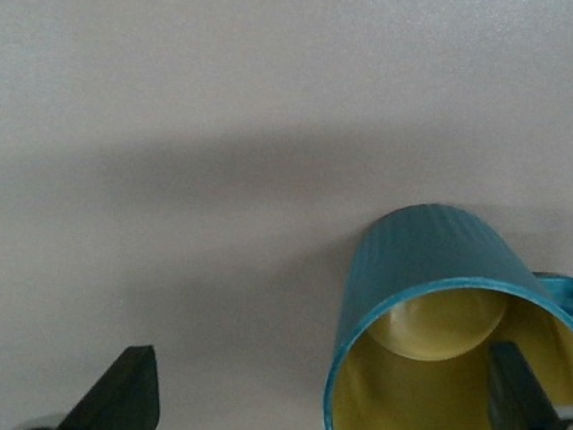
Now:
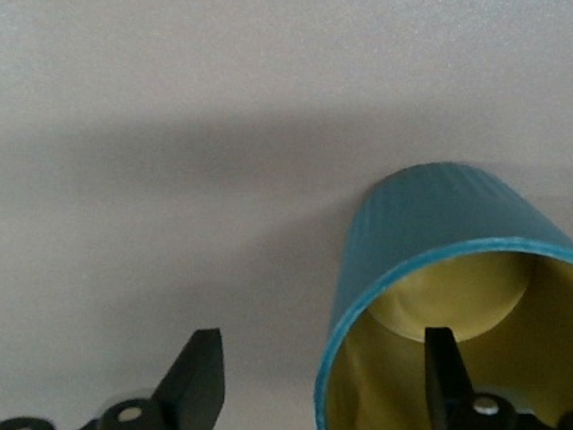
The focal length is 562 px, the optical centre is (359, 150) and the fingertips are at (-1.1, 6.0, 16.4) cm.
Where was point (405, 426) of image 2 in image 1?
out of view
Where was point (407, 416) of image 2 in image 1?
[401, 423]
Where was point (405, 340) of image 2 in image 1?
[400, 358]
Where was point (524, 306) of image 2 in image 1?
[501, 327]
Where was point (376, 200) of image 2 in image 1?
[373, 238]
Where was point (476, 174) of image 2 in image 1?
[458, 217]
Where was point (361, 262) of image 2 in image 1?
[360, 287]
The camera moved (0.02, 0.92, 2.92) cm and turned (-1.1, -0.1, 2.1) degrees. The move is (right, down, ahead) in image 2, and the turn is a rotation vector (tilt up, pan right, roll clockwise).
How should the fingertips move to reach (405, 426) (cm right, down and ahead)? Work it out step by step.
Same point in image 1: out of view, so can't triangulate
Depth by eye ≈ 16.5 cm
Right of the camera = (x − centre x) × depth / focal length = (405 − 359) × 16.5 / 562 = 1.4 cm
Down from the camera = (y − centre y) × depth / focal length = (426 − 150) × 16.5 / 562 = 8.1 cm
From the fingertips = (right, down, depth) − fingertips = (1.4, 8.1, 16.5) − (-1.1, 6.0, 16.4) = (2.5, 2.1, 0.1) cm
Is that point where the fingertips would close? no
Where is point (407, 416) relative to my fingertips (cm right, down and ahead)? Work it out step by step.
Same point in image 1: (401, 423)
Lens distortion: small
Without the rotation = (401, 423) rotated by (1.1, 0.1, -2.1) degrees = (411, 408)
Disparity in y = 408 − 416 = -8 px, too small to triangulate
Depth by eye ≈ 17.1 cm
Right of the camera = (x − centre x) × depth / focal length = (407 − 359) × 17.1 / 562 = 1.5 cm
Down from the camera = (y − centre y) × depth / focal length = (416 − 150) × 17.1 / 562 = 8.1 cm
From the fingertips = (right, down, depth) − fingertips = (1.5, 8.1, 17.1) − (-1.1, 6.0, 16.4) = (2.6, 2.1, 0.7) cm
Is that point where the fingertips would close? no
